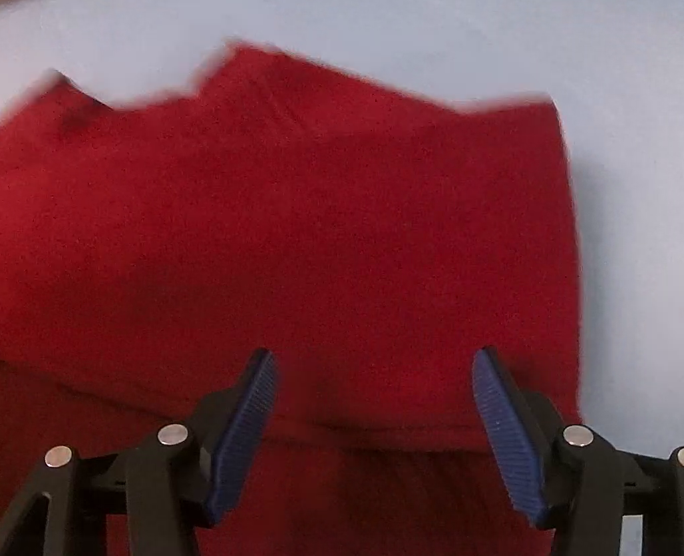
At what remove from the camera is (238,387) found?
0.10 m

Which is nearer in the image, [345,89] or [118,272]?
[118,272]

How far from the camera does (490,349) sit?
0.356ft

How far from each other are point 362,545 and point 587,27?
0.40 metres

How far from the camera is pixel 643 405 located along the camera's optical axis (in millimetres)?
132

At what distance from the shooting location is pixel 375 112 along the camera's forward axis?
0.645ft

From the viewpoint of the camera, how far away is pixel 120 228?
165 mm

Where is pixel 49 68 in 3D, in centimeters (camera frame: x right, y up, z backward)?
(-26.0, 17.5, -25.6)

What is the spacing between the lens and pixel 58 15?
0.31m

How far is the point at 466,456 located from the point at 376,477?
3.0cm

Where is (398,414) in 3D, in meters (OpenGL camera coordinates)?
(0.018, -0.044, -0.128)

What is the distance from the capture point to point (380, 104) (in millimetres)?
200

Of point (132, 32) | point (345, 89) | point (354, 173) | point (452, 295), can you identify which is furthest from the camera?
point (132, 32)

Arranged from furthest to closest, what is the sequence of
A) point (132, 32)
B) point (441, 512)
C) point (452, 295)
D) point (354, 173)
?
point (132, 32)
point (354, 173)
point (452, 295)
point (441, 512)

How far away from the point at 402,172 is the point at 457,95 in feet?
0.30

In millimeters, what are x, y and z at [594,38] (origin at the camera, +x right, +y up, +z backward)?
(209, 198, -253)

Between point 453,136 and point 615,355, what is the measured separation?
11.8 centimetres

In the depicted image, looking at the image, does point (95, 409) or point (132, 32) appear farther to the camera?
point (132, 32)

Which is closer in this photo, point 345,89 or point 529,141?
point 529,141

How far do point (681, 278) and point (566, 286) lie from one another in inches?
3.65

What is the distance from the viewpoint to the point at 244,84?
197mm

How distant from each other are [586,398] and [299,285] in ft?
0.40

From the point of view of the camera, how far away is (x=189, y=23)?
26.3cm
